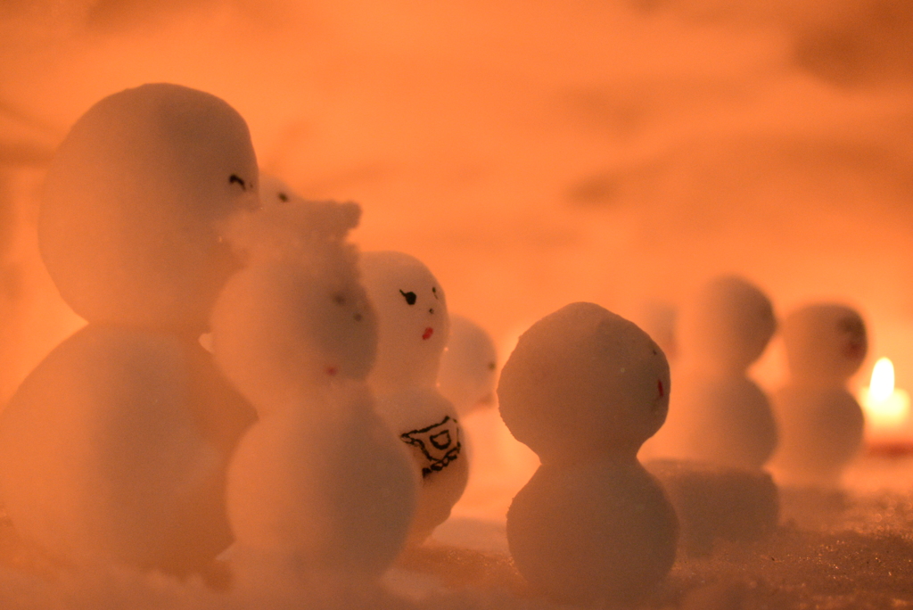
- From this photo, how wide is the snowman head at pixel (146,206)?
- 11.1 cm
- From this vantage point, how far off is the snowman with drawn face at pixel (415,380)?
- 60.8 cm
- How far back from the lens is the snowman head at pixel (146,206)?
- 47.8 cm
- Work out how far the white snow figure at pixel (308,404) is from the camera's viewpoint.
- 46.1 cm
